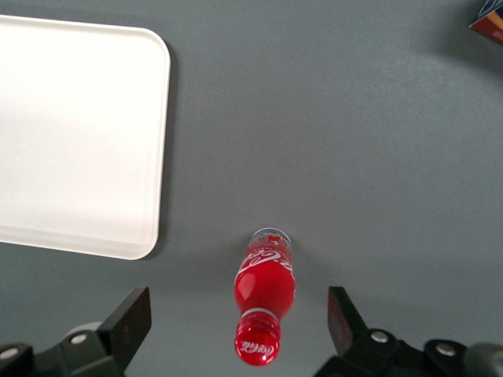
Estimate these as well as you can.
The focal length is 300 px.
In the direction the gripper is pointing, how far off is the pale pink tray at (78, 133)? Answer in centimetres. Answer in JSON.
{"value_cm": 22.0}
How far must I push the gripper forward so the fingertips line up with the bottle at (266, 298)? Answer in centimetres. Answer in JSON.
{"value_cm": 6.0}
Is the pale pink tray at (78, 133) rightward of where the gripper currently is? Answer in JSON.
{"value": false}
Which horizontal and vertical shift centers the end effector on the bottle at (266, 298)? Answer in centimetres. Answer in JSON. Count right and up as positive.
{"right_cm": 1.7, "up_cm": -3.4}
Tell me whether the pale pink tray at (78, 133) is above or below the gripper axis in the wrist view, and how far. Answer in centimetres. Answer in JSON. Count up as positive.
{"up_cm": 9.3}
